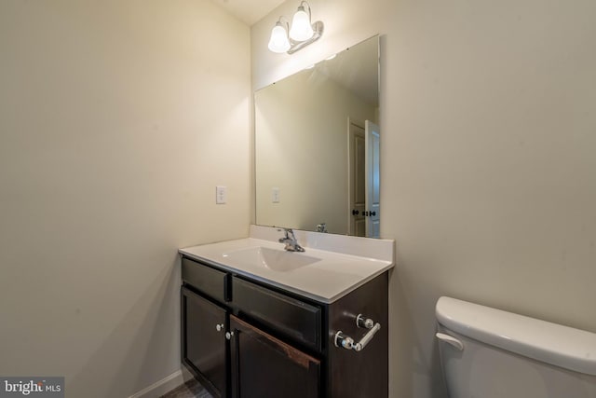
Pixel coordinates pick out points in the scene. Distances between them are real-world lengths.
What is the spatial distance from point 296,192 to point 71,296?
123cm

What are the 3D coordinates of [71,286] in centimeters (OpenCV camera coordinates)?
(-101, 39, 109)

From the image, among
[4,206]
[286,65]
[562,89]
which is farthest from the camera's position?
[286,65]

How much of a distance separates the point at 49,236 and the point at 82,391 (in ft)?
2.40

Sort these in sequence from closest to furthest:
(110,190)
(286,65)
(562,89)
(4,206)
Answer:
(562,89), (4,206), (110,190), (286,65)

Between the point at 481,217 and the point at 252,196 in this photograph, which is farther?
the point at 252,196

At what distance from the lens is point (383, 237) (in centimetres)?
119

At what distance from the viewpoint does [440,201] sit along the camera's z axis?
1.02m

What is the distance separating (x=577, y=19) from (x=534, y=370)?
1.08 metres

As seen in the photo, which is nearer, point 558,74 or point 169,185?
point 558,74

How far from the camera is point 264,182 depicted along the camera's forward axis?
1.78m

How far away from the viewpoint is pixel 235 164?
1710 millimetres

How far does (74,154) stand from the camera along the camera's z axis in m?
1.09

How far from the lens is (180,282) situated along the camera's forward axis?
1451 mm

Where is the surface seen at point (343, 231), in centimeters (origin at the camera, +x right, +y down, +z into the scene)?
(25, 18, 133)

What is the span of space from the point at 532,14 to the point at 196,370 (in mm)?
2115

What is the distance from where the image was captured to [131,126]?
1.25m

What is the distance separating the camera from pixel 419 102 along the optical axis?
3.51 feet

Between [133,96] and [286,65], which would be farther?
[286,65]

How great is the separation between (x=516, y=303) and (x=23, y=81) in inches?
81.4

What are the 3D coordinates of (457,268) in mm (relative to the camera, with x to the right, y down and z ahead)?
(645, 282, 983)

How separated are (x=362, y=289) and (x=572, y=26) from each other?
110cm

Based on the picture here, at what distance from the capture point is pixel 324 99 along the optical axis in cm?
145
